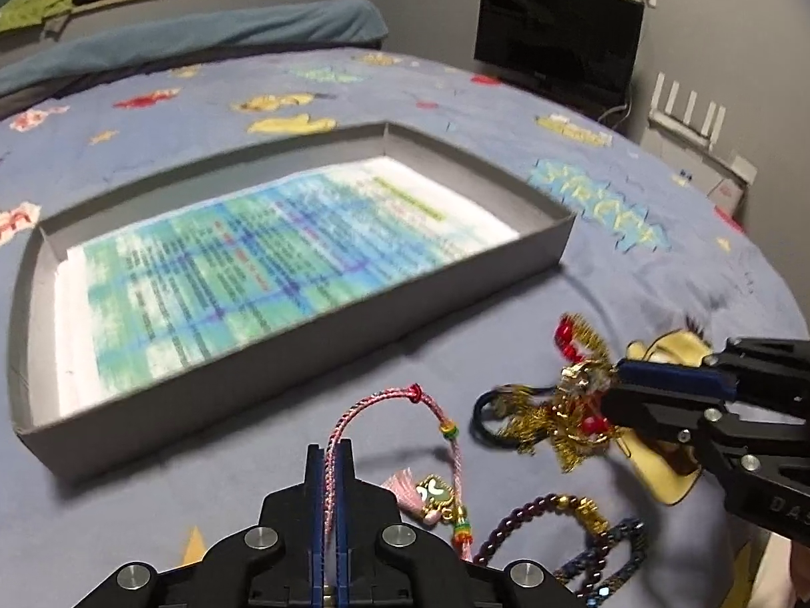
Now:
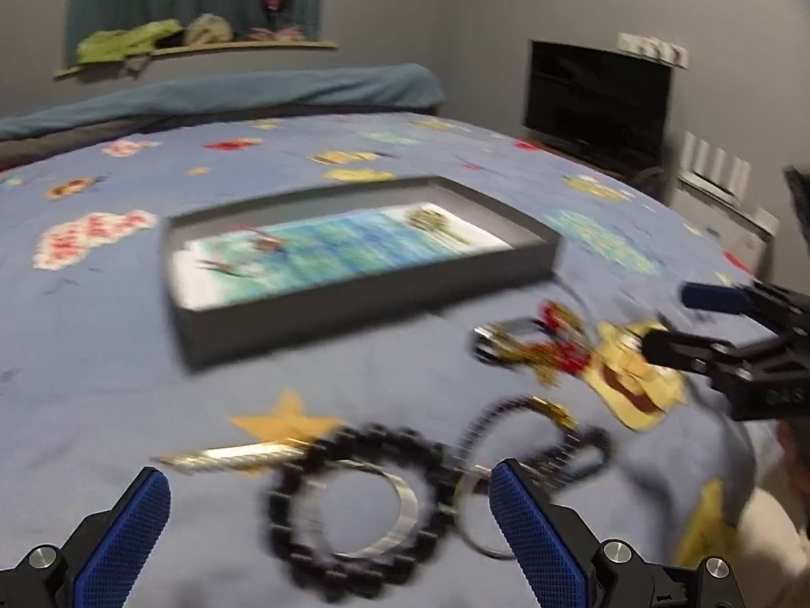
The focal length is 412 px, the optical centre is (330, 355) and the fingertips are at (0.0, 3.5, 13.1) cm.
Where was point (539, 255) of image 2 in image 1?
[547, 242]
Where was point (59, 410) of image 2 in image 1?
out of view
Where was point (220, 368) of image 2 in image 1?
[96, 491]
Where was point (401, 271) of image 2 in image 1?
[356, 302]
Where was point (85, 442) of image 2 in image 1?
out of view
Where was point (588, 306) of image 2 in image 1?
[610, 317]
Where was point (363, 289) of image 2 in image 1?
[296, 338]
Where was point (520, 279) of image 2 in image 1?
[521, 278]
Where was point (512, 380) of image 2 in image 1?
[524, 468]
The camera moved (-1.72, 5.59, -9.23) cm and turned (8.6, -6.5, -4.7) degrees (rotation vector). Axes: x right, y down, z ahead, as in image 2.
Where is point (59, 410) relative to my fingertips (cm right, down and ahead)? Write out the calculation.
In image 1: out of view, so can't triangulate
Depth ≈ 18.9 cm
Right of the camera ≈ -14.9 cm
Down from the camera ≈ 3.0 cm
Offset = (right, down, depth) - fingertips = (-14.9, 3.0, 18.9) - (0.0, 3.5, 13.1) = (-14.9, -0.5, 5.8) cm
If I closed now, would that point be between the fingertips? no
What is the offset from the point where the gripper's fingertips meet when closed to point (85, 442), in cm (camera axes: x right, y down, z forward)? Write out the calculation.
In image 1: out of view, so can't triangulate
Depth ≈ 17.5 cm
Right of the camera ≈ -12.2 cm
Down from the camera ≈ 4.3 cm
Offset = (right, down, depth) - fingertips = (-12.2, 4.3, 17.5) - (0.0, 3.5, 13.1) = (-12.2, 0.8, 4.4) cm
If I closed now, would that point be between the fingertips? no
